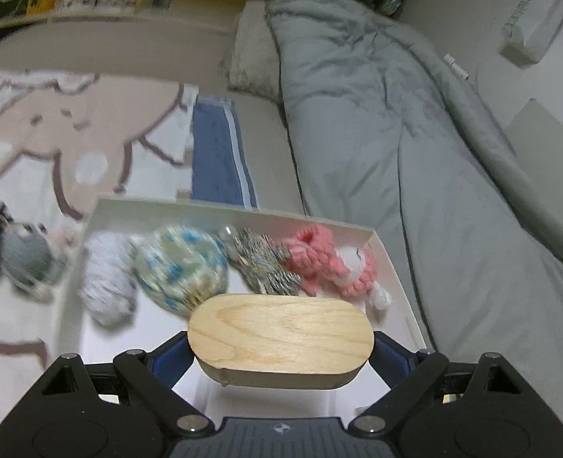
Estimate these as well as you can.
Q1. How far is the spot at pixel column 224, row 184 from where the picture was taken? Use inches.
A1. 15.0 in

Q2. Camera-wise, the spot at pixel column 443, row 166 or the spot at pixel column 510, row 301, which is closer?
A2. The spot at pixel column 510, row 301

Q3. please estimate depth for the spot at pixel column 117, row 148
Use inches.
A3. 13.6 in

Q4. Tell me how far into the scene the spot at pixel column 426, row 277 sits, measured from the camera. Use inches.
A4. 11.8 in

